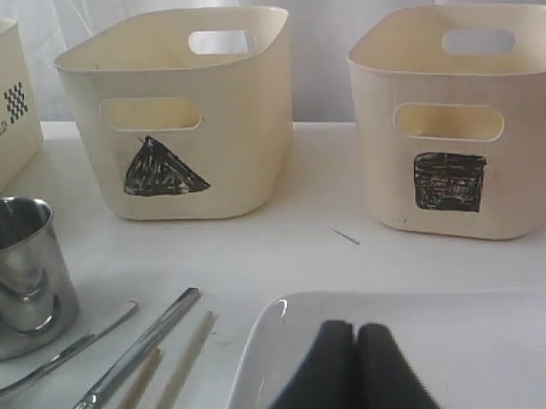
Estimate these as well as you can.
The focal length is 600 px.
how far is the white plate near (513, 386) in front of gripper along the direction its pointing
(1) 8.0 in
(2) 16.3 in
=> 1
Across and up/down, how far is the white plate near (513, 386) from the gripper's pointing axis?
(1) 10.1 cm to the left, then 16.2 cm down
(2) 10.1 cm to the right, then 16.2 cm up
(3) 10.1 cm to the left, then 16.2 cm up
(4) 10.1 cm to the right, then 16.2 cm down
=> 4
